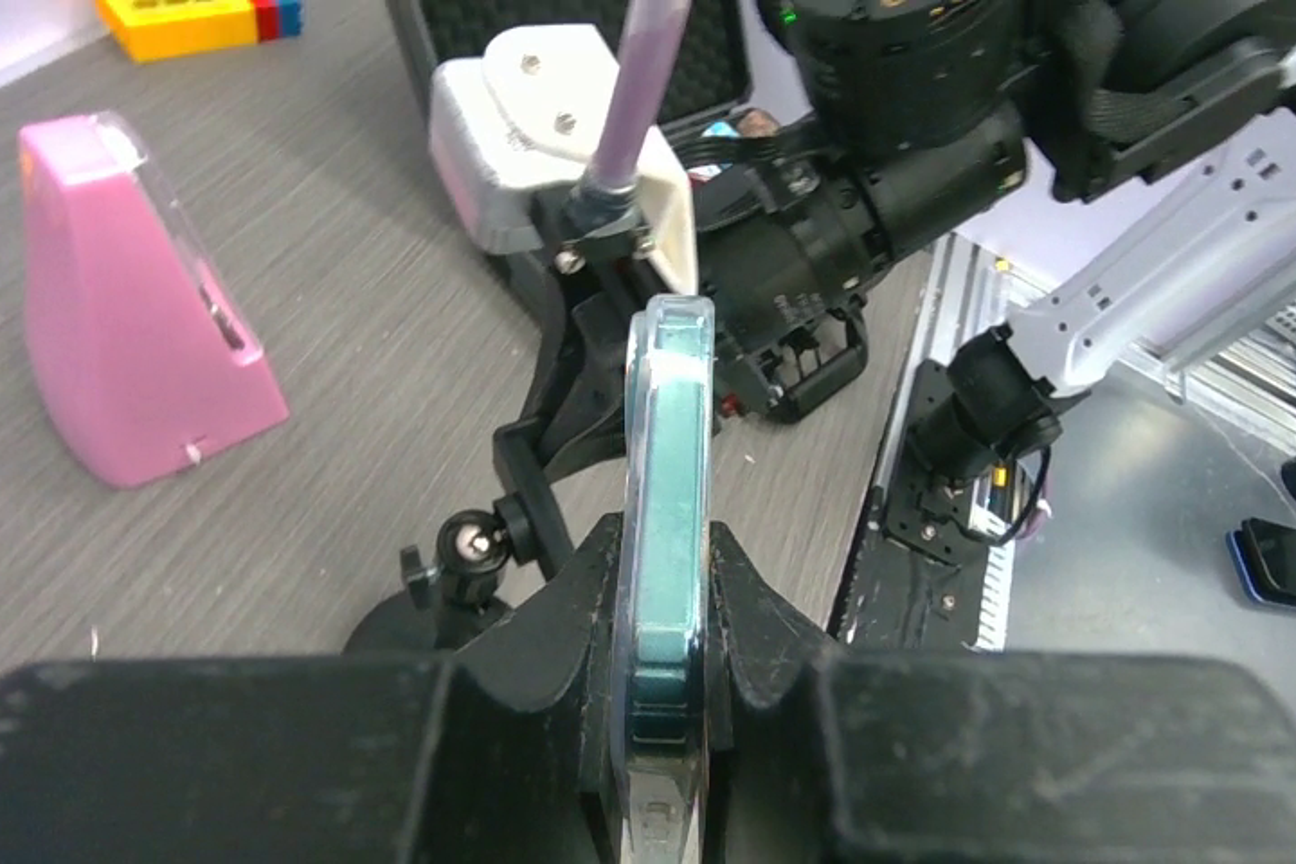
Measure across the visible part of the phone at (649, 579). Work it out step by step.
Physical size ≈ 1.1 cm
Edge pixels: (618, 579), (708, 580)
Size in the image = √((708 - 618)² + (580 - 579)²) = 90 px
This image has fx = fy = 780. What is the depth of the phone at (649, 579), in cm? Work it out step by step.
Distance = focal length × physical size / size in the image = 780 × 1.1 / 90 = 9.5 cm
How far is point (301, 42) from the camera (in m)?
0.680
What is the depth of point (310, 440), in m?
0.496
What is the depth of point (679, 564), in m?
0.096
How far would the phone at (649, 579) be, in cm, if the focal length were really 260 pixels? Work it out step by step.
Distance = focal length × physical size / size in the image = 260 × 1.1 / 90 = 3.2 cm
